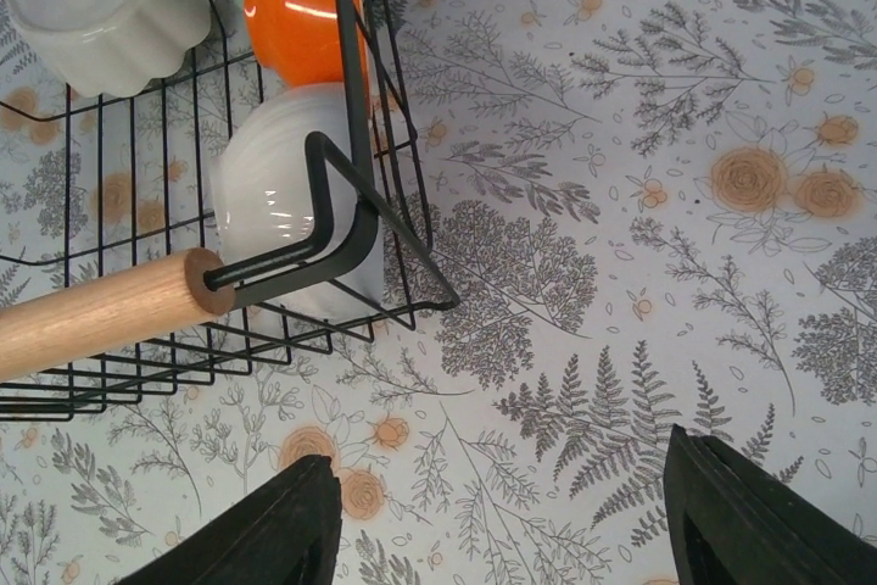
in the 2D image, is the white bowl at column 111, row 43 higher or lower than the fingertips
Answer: The white bowl at column 111, row 43 is higher in the 2D image.
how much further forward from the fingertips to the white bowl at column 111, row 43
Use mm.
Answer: The white bowl at column 111, row 43 is 315 millimetres ahead.
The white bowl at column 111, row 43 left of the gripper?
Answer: Yep.
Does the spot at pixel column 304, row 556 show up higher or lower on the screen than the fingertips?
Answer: In the picture, the spot at pixel column 304, row 556 appears lower than the fingertips.
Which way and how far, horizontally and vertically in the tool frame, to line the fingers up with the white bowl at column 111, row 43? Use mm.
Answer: Go 268 millimetres to the left and 77 millimetres up.
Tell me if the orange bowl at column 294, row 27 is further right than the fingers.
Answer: Nope.
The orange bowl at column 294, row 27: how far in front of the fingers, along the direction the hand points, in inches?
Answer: About 9 inches along the axis.
